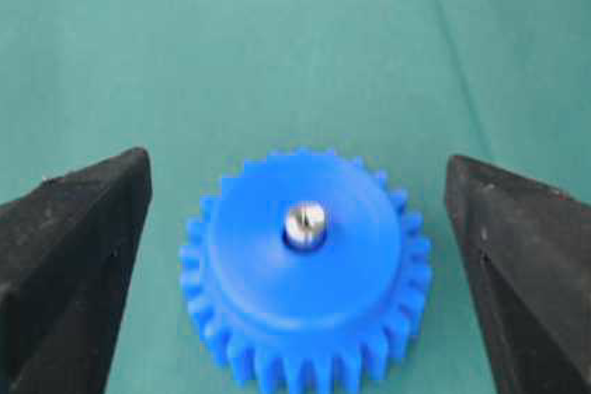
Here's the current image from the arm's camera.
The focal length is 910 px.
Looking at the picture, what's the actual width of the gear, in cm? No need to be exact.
Looks like 8cm.
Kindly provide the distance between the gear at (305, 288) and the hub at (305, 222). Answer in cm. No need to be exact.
roughly 2cm
